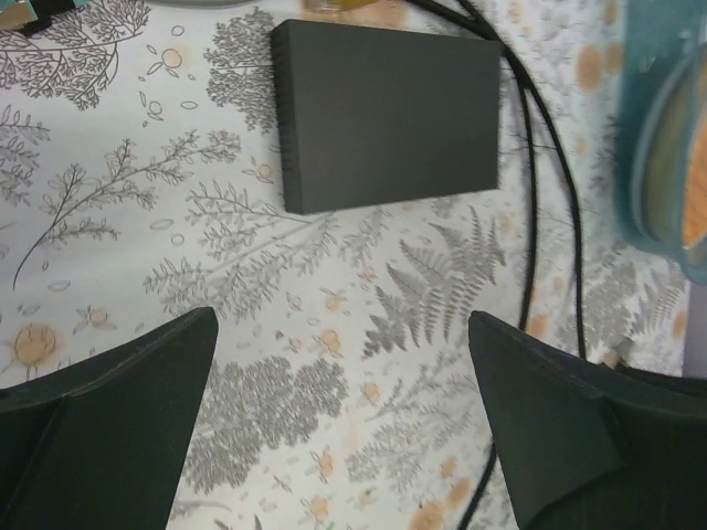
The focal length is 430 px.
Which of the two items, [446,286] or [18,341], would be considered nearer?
[18,341]

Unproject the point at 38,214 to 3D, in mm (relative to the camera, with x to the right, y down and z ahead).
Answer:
(-142, -25, 198)

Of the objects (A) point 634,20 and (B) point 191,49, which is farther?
(A) point 634,20

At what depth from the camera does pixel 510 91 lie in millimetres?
337

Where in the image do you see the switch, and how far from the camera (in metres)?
(387,117), 0.254 metres

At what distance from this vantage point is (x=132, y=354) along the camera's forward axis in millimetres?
99

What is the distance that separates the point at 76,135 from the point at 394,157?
168mm

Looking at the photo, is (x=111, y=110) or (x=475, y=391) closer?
(x=111, y=110)

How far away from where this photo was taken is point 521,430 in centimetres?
10.5

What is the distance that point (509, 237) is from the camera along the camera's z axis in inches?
14.61

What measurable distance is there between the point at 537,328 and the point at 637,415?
1.259 ft

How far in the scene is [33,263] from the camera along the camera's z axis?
0.200 meters

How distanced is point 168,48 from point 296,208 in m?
0.101

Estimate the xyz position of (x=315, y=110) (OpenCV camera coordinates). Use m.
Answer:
(-0.016, -0.084, 0.231)

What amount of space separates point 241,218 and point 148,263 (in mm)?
55

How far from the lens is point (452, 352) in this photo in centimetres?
36.2

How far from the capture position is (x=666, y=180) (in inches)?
15.06

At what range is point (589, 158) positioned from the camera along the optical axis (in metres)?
0.408
